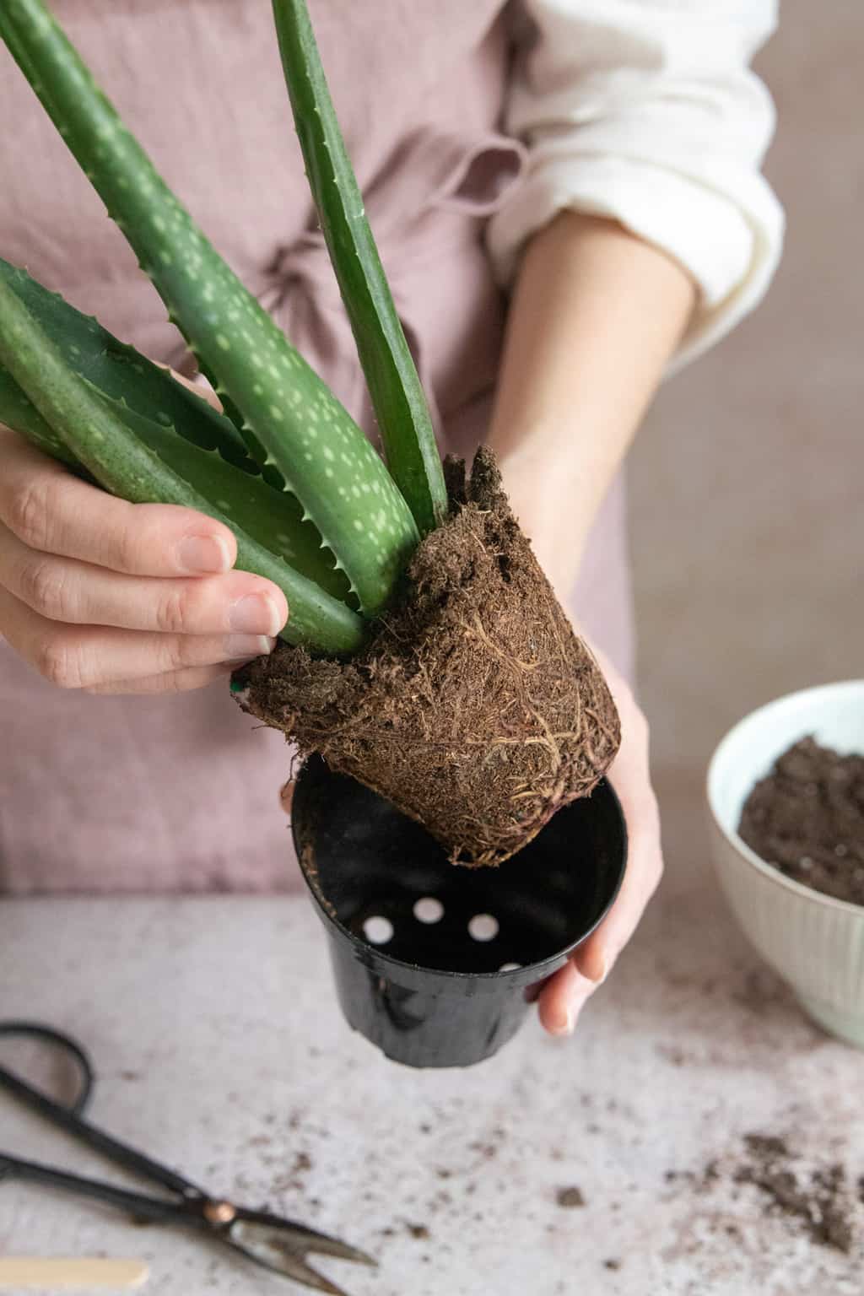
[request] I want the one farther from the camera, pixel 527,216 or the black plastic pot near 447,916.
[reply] pixel 527,216
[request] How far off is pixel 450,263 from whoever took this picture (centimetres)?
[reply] 64.1
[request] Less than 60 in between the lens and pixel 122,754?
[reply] yes
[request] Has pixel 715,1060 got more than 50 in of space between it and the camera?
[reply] no
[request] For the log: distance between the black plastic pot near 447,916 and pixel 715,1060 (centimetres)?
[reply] 12.6
